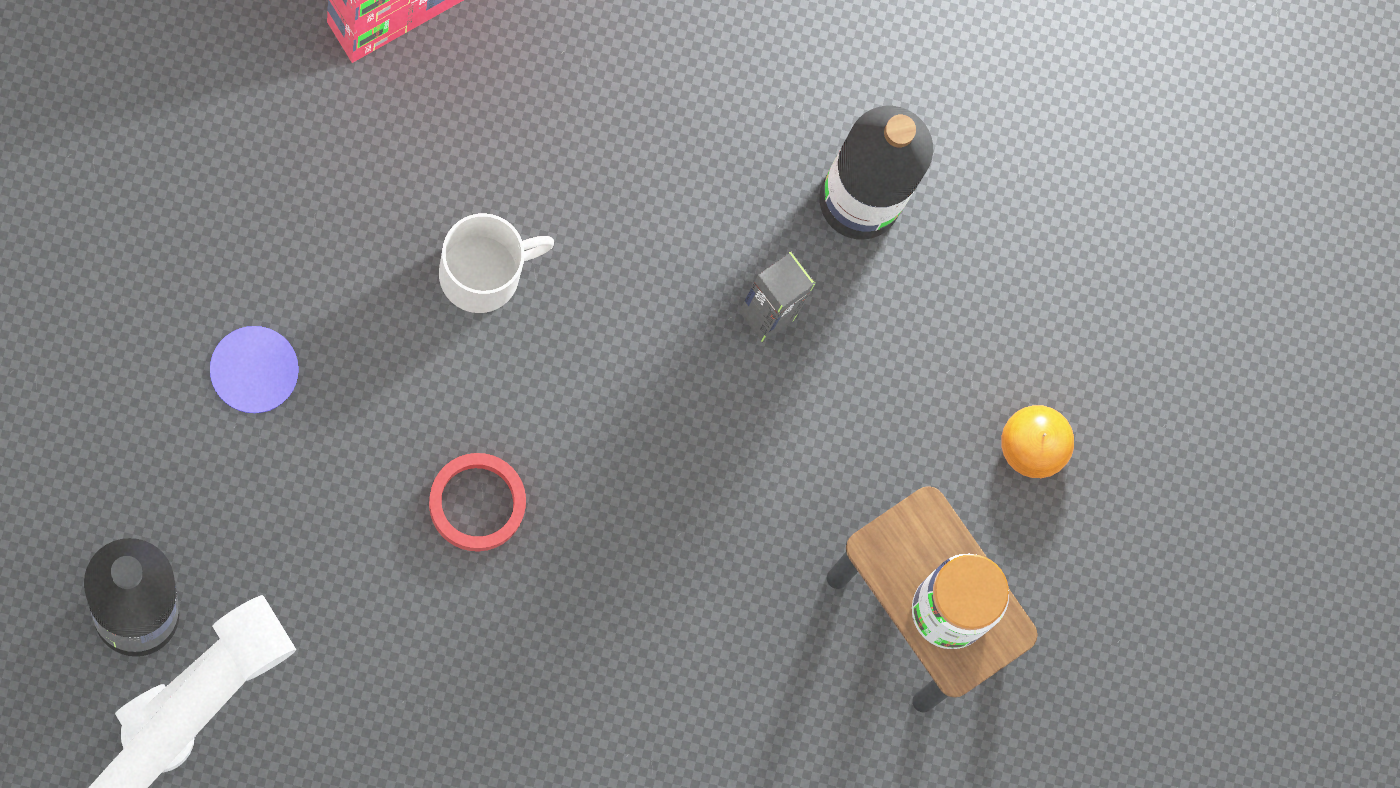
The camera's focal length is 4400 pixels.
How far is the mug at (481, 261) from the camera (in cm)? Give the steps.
Actual span: about 10.1 cm
Endpoints: (450, 300), (511, 225)
Span in pixels = sqrt((511 - 450)^2 + (300 - 225)^2) = 97 px
Depth = focal length * actual span / span in pixels = 4400 * 10.1 / 97 = 458.1 cm
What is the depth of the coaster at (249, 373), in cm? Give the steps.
Actual span: about 9.1 cm
Endpoints: (223, 400), (284, 338)
Span in pixels = sqrt((284 - 223)^2 + (400 - 338)^2) = 87 px
Depth = focal length * actual span / span in pixels = 4400 * 9.1 / 87 = 460.2 cm
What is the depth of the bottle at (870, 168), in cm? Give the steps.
Actual span: about 8.5 cm
Endpoints: (839, 151), (912, 193)
Span in pixels = sqrt((912 - 839)^2 + (193 - 151)^2) = 84 px
Depth = focal length * actual span / span in pixels = 4400 * 8.5 / 84 = 445.2 cm
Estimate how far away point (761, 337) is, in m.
4.635
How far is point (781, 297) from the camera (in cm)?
446.6
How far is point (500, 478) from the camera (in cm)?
459.5
